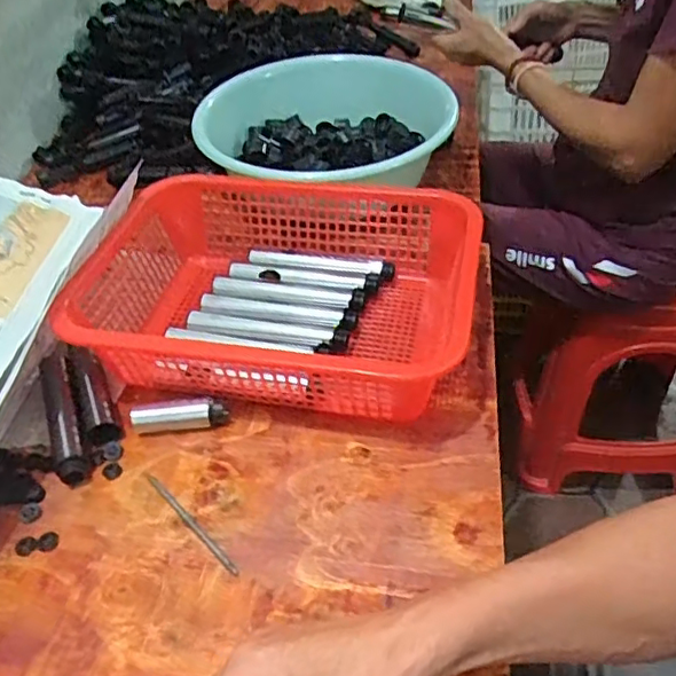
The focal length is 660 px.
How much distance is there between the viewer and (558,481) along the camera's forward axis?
3.980ft

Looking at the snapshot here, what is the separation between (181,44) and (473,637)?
88.9 cm

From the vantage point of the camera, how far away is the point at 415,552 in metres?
0.459

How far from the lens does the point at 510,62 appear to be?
0.814m

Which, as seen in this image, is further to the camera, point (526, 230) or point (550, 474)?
point (550, 474)

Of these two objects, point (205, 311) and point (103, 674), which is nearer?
point (103, 674)

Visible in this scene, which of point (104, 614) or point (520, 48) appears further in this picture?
point (520, 48)

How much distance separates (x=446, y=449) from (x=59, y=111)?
0.754 metres

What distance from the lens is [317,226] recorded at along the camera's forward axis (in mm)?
667

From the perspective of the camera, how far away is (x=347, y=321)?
0.598 m

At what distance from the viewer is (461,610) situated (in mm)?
342

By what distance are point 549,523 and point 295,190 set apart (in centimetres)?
78.8

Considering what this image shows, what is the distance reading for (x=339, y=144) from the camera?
0.792 metres

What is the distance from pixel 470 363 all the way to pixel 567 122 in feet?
1.148

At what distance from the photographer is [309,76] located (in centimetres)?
82.2

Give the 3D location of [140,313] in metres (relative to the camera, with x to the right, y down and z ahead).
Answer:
(-0.196, -0.024, 0.653)

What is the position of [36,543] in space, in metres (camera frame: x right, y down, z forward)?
(-0.220, 0.150, 0.481)

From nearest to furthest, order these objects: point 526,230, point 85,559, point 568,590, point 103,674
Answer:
point 568,590 < point 103,674 < point 85,559 < point 526,230

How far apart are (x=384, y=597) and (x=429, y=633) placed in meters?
0.109

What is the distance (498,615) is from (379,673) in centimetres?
7.0

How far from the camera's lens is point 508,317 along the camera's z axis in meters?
1.345

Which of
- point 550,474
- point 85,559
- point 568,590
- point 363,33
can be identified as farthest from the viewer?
point 550,474

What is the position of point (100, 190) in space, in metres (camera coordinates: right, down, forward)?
(-0.304, -0.189, 0.843)
